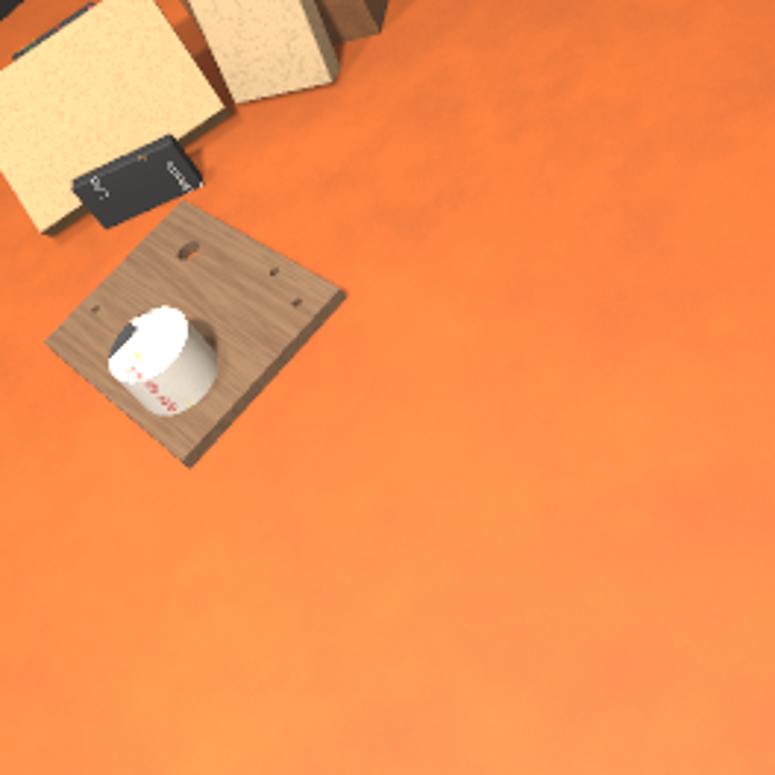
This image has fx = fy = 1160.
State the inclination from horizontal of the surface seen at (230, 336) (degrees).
1 deg

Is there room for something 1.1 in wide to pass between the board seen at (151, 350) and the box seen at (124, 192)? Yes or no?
no

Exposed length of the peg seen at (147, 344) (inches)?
1.2 in

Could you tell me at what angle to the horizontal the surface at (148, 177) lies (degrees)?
90 deg

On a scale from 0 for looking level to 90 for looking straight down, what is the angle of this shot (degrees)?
48 deg

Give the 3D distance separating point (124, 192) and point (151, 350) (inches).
6.2 in

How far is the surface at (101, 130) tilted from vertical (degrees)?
50 deg

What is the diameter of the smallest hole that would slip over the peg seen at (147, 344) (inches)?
1.8 in

